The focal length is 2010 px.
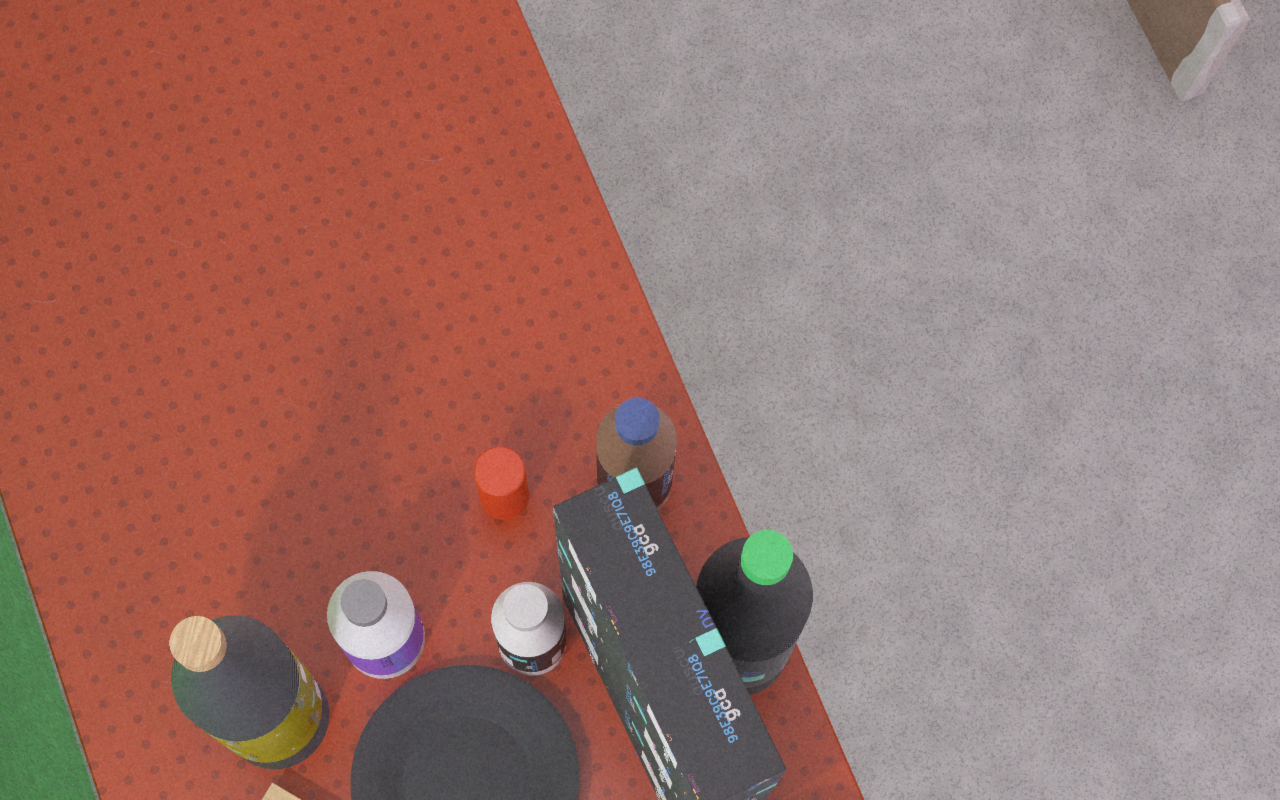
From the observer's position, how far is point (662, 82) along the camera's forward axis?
8.719 feet

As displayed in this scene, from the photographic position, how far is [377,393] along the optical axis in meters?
1.532

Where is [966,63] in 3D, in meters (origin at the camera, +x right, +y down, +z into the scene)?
(0.434, -0.447, 2.672)

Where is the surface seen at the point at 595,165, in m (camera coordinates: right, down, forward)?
(-0.058, -0.306, 2.621)

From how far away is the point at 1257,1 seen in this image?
8.877ft

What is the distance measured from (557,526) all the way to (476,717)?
26.4cm

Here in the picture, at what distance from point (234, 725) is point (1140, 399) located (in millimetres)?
1565

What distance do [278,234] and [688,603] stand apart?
54.3cm

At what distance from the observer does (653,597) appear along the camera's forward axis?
1202 millimetres

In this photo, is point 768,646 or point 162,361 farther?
point 162,361

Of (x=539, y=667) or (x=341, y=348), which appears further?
(x=341, y=348)

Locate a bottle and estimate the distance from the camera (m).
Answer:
(757, 603), 1.249 m

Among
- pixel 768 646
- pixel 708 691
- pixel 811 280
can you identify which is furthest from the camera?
pixel 811 280

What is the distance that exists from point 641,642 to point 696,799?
3.83 inches

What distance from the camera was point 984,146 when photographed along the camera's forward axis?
263.7cm

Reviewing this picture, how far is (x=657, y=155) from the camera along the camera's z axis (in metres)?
2.626

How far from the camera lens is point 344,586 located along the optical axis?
138.2cm

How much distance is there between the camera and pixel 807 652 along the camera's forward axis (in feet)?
7.992
